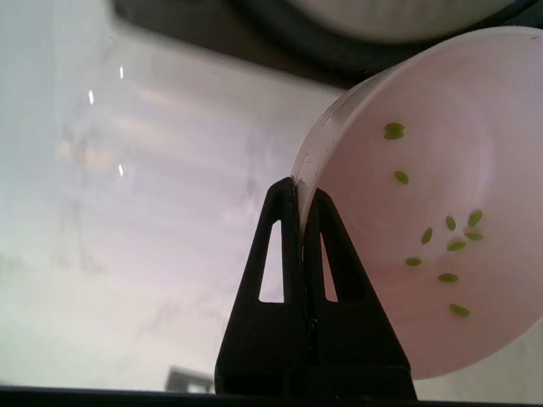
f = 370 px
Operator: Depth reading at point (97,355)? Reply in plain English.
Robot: Relative to the camera, point (97,355) sits at a depth of 704 mm.
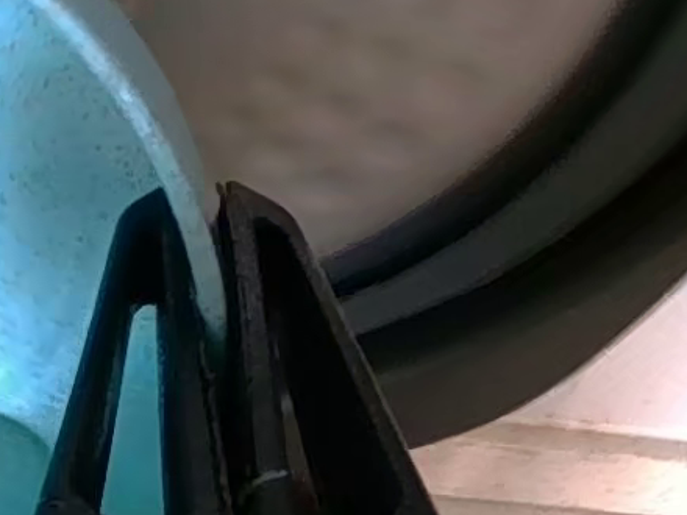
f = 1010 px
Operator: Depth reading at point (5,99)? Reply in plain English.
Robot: Relative to the camera, point (5,99) sits at a depth of 142 mm.
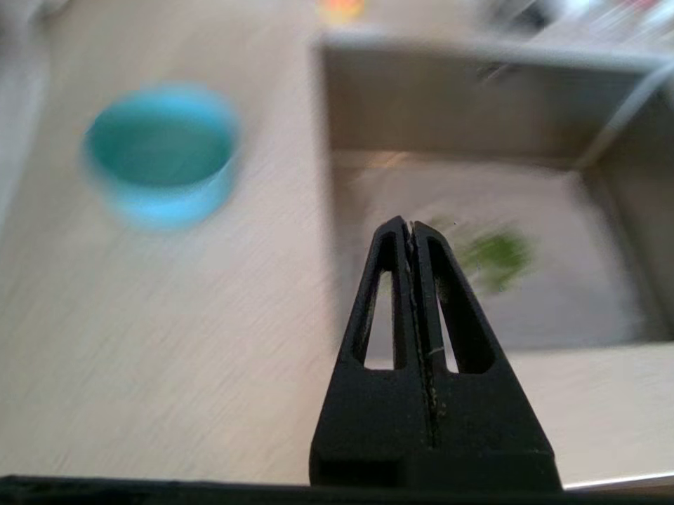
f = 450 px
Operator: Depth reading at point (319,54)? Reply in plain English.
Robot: Relative to the camera, point (319,54) sits at a depth of 560 mm.
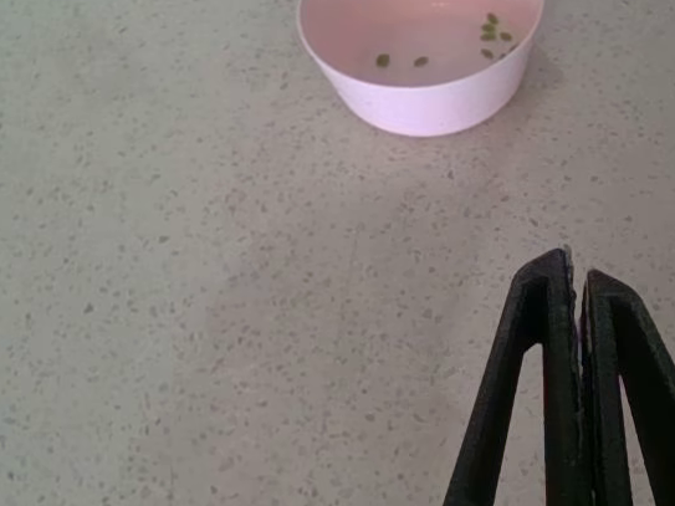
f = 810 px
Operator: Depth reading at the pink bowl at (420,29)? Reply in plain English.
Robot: Relative to the camera, the pink bowl at (420,29) sits at a depth of 462 mm.
